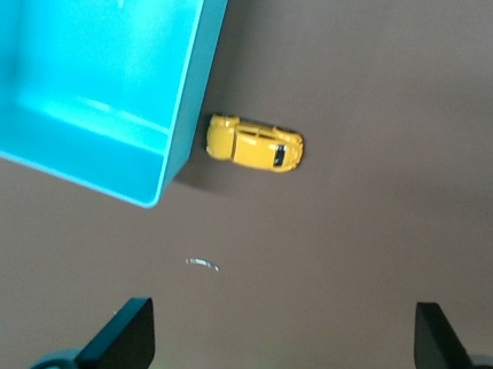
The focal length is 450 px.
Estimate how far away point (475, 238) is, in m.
0.51
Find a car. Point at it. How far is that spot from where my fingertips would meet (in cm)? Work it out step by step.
Where the fingertips would meet: at (285, 326), depth ≈ 16.4 cm
Car: at (255, 142), depth ≈ 47.2 cm
Forward = object depth - fingertip depth = 47.2 - 16.4 = 30.8 cm
Right of the fingertips ≈ -5.1 cm
Down from the fingertips ≈ -7.9 cm
Total distance = √(forward² + right² + down²) = √(30.8² + (-5.1)² + (-7.9)²) = 32.2 cm
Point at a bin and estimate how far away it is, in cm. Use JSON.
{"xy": [212, 28], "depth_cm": 42.5}
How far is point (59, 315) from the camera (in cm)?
61.7
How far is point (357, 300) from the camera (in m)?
0.56
